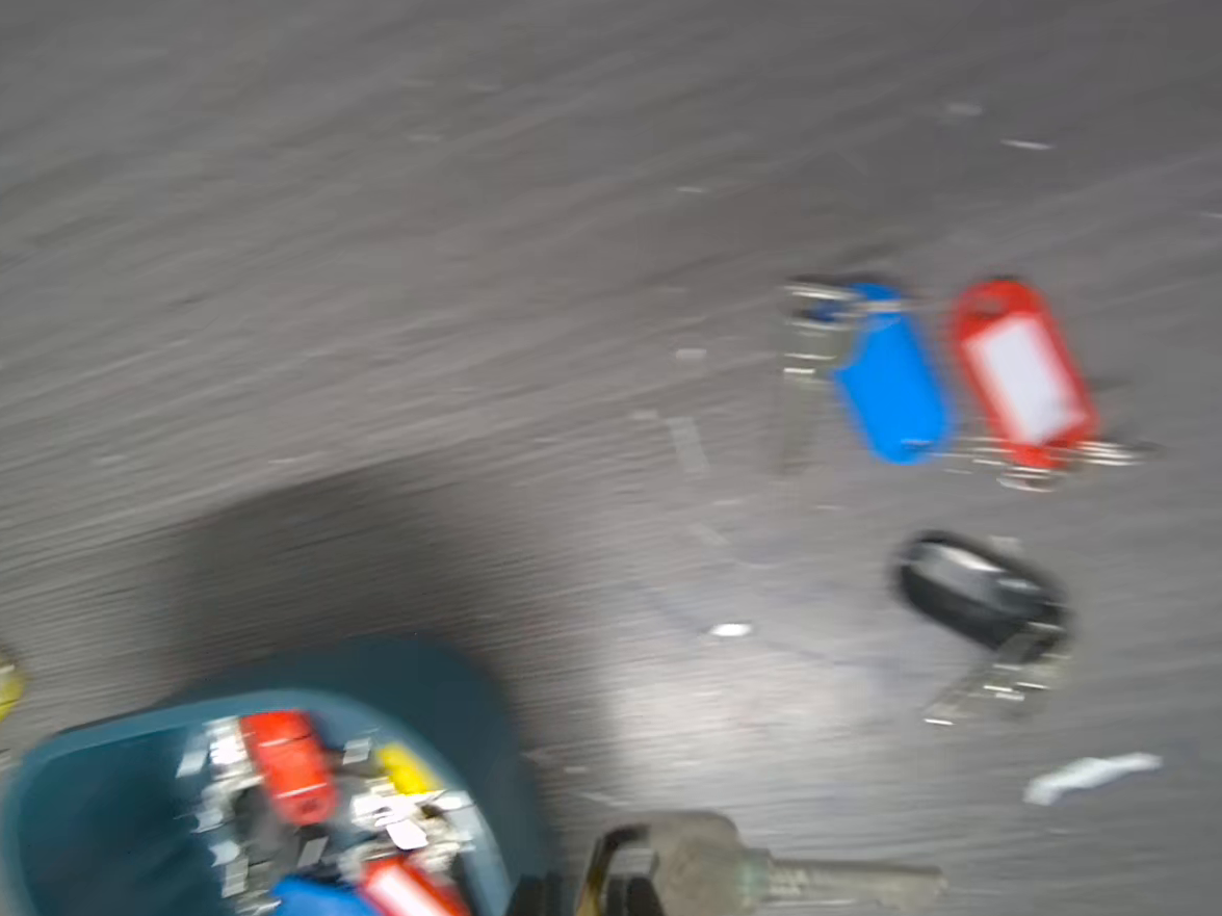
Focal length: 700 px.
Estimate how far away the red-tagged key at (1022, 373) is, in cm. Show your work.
Actual size ≈ 5.2 cm
Opposite edges: (977, 284), (1067, 463)
Size in pixels = sqrt((1067 - 977)^2 + (463 - 284)^2) = 200 px
Depth = focal length * actual size / size in pixels = 700 * 5.2 / 200 = 18.2 cm
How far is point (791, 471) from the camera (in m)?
0.206
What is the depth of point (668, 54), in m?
0.188
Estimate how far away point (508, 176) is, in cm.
20.4
